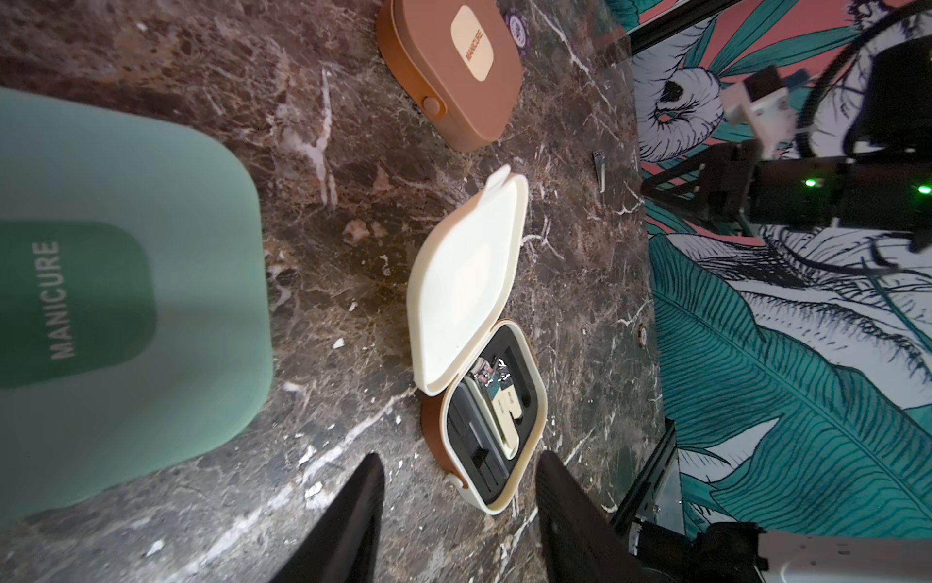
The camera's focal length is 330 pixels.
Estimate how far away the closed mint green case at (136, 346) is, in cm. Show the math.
Actual size ≈ 10.4 cm
Opposite edges: (136, 116), (136, 477)
Size in the image = 477 − 116 = 361 px
Distance = focal length × actual size ÷ size in the image = 330 × 10.4 ÷ 361 = 9.5 cm
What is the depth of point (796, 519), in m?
0.557
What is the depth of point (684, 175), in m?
0.370
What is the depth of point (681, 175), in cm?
36.1
